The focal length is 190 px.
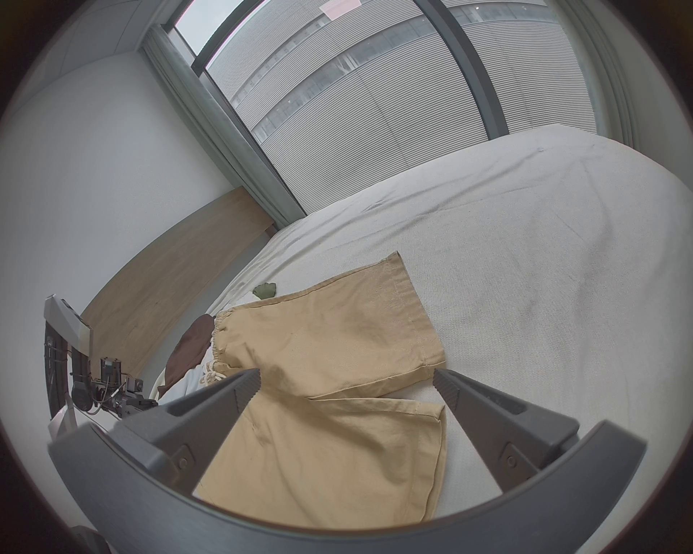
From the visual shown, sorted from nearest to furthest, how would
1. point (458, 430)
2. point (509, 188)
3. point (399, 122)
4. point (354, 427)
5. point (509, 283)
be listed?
point (458, 430)
point (354, 427)
point (509, 283)
point (509, 188)
point (399, 122)

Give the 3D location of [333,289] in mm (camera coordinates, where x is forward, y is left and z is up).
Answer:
(367, 23, -24)

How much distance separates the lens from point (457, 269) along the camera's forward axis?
241 millimetres

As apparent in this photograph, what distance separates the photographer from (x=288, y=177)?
1229 mm

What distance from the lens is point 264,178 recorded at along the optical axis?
1.131 meters

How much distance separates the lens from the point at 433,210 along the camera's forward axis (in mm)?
393

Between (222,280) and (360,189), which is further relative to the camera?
(360,189)

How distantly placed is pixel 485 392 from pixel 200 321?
77.5cm

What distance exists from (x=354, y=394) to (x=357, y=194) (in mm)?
1023

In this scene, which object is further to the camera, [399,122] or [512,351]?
[399,122]

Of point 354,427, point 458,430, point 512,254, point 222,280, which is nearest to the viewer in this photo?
point 458,430

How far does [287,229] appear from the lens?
4.093 feet

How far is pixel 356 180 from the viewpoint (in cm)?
111.9

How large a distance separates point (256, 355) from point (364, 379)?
177mm

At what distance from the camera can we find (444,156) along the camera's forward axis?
0.735 m

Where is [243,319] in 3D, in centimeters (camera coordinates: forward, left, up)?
(39.5, 23.6, -9.7)

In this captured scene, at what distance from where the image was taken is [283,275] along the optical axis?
23.34 inches

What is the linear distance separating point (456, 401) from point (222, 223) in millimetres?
1364

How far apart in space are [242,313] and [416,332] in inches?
15.67

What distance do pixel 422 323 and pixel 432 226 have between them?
0.763ft

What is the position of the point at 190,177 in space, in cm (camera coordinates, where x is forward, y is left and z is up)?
(94.9, 105.9, 68.4)

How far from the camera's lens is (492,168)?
0.401 m

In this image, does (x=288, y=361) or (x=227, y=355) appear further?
(x=227, y=355)
